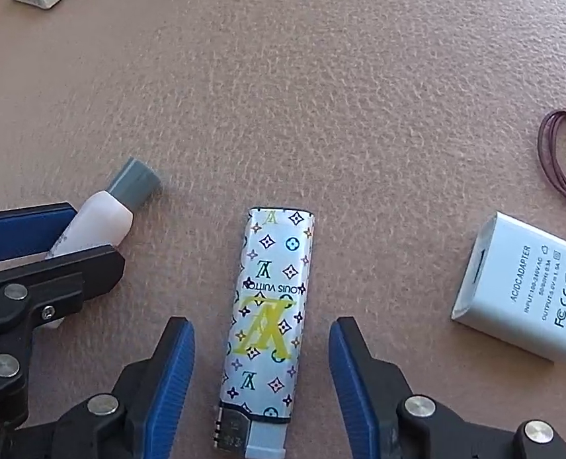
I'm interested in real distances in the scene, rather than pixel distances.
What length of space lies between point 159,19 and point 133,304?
5.85 inches

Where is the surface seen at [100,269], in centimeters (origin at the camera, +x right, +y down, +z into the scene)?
(-6.2, 1.4, 12.9)

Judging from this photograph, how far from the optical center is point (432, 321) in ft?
0.415

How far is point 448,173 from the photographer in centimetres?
14.3

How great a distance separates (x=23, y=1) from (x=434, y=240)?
0.304 meters

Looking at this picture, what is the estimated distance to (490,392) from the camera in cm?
11.6

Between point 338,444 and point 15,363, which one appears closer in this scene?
point 15,363

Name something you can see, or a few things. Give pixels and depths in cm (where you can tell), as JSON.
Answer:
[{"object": "patterned lighter", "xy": [268, 327], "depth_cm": 12.2}, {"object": "purple rubber band", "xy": [544, 148]}, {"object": "white charger", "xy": [533, 287], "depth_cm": 10.4}]

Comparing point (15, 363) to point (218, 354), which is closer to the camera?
point (15, 363)

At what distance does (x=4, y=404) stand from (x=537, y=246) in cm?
14.7

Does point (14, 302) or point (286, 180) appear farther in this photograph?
point (286, 180)

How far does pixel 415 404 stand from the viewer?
0.077 m

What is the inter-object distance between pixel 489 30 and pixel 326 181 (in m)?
0.117

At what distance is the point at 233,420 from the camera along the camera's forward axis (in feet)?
0.379

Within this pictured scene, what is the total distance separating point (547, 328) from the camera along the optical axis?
100 mm

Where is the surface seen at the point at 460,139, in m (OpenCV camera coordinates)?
(0.070, -0.035, 0.146)

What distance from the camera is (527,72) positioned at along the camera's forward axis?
0.152 m

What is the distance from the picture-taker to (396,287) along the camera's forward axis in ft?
0.433
